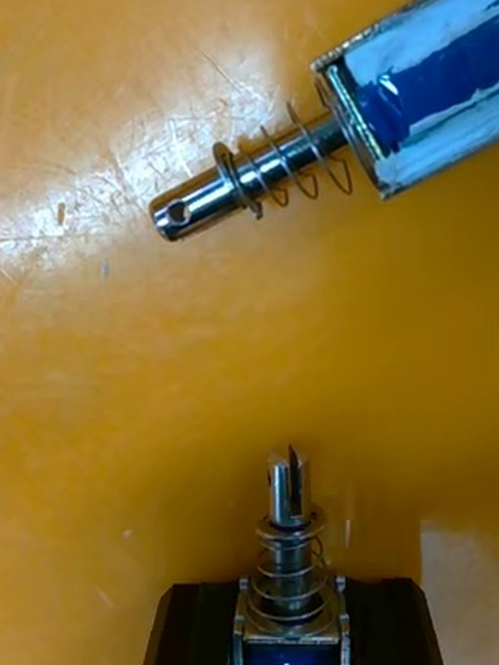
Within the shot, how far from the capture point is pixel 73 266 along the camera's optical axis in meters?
0.088

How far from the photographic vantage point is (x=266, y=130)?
0.079 m

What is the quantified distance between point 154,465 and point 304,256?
0.037 m

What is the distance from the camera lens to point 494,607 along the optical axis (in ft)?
0.328

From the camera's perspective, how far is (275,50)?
3.00 inches

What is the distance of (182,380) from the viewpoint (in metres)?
0.092

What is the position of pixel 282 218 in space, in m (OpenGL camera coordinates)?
(0.004, 0.014, -0.083)

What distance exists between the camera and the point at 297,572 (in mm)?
93

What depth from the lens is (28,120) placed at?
0.082 meters

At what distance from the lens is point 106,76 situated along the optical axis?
80mm

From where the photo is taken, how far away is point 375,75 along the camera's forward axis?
6.2 cm

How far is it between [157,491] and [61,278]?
1.29 inches

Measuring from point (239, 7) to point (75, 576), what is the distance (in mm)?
83

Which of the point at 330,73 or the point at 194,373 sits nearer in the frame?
the point at 330,73

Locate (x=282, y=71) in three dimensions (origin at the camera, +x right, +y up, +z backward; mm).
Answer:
(4, 30, -77)

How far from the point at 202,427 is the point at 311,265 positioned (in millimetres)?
27

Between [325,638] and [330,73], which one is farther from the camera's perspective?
[325,638]

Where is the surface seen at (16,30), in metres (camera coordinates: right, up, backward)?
(-0.027, 0.036, -0.079)

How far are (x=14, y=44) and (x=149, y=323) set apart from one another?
38 mm

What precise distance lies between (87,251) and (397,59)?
0.151ft
